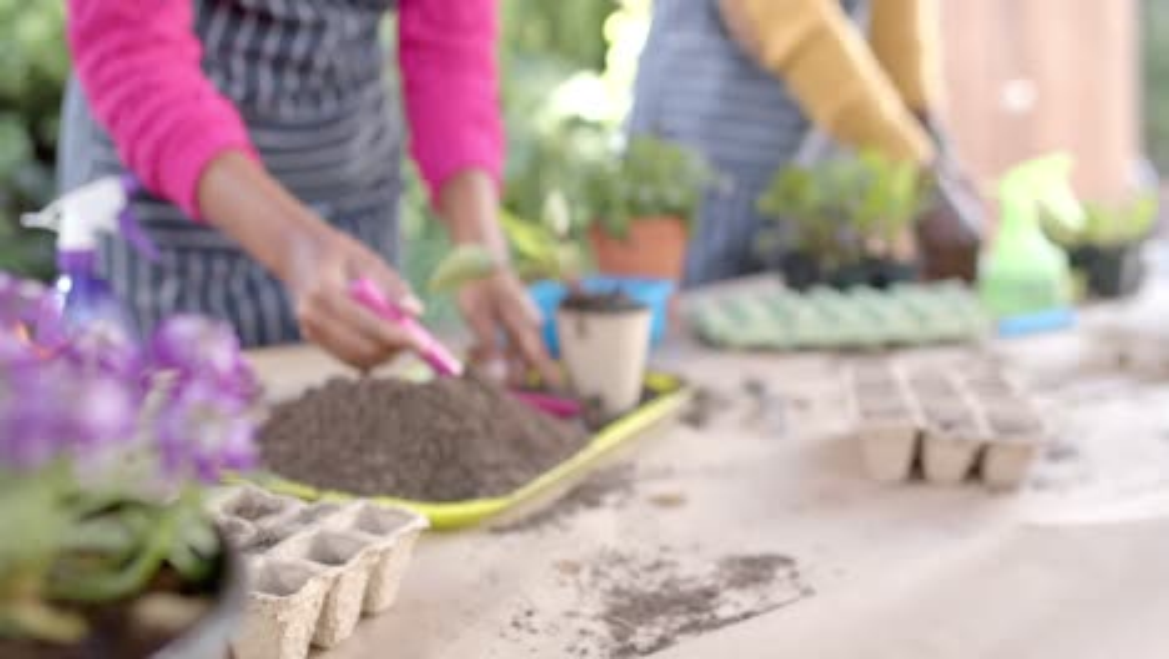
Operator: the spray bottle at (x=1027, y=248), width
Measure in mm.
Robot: 83 millimeters
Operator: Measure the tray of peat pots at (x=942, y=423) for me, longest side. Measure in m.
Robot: 0.161 meters
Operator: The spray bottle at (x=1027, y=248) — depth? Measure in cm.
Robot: 235.7 centimeters
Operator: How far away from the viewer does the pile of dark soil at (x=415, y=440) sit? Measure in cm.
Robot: 167.2 centimeters
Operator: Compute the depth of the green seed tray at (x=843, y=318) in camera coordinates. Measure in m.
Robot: 2.227 meters
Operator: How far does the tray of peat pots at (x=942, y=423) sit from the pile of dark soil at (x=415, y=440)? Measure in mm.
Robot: 437 millimeters
